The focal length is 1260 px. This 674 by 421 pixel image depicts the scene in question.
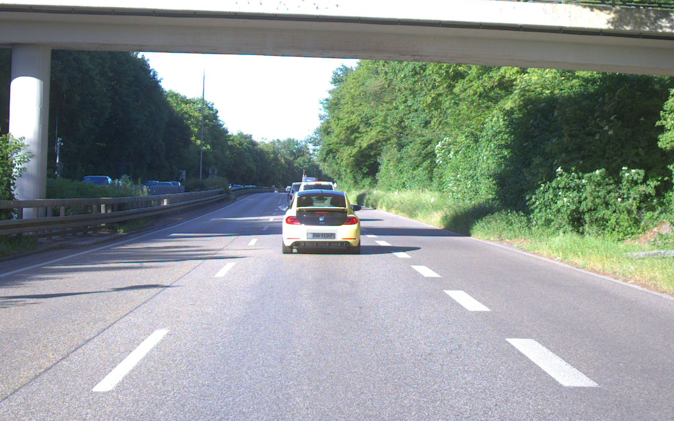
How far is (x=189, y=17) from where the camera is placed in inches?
1224

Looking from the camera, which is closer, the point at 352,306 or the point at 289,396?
the point at 289,396

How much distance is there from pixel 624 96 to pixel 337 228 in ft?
45.8

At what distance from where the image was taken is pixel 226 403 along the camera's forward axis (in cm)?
912

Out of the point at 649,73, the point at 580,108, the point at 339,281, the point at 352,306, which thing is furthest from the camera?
the point at 580,108

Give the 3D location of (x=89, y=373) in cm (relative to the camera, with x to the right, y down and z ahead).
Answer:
(-208, 136, 1064)

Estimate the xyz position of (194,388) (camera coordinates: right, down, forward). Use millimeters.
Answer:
(-1105, 1367, 9793)

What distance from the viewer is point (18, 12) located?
102 feet

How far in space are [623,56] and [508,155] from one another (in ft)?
44.4

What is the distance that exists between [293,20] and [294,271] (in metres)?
10.3

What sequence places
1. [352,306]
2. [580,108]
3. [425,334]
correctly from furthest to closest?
1. [580,108]
2. [352,306]
3. [425,334]

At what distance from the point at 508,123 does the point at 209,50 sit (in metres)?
19.4

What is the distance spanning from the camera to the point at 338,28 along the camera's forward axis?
32.3 metres

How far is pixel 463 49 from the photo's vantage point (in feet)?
108

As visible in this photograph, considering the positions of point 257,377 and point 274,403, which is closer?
point 274,403

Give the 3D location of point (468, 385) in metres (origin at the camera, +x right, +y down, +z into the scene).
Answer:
(1.04, 1.38, 10.03)

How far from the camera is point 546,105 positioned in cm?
4051

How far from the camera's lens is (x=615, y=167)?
122 ft

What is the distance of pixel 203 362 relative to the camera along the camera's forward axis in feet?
36.7

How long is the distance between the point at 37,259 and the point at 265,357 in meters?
15.0

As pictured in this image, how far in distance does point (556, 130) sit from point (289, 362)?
30.0 m

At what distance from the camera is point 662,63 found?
32893mm

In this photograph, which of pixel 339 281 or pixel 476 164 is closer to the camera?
pixel 339 281
